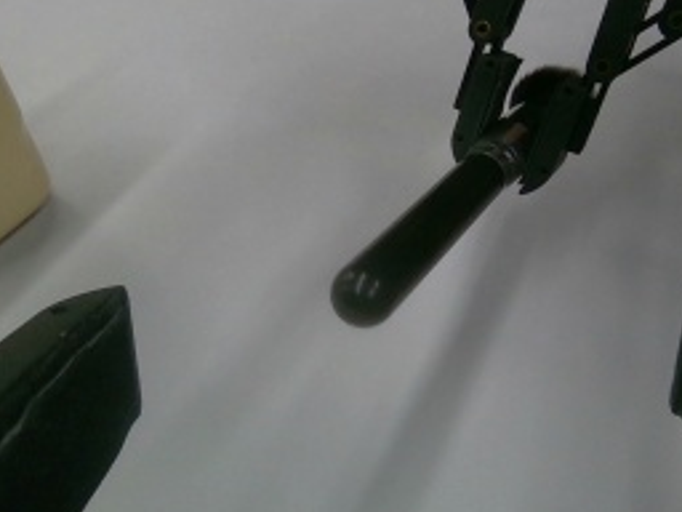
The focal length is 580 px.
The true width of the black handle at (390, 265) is 14 millimeters.
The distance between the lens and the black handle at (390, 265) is 141 millimeters.
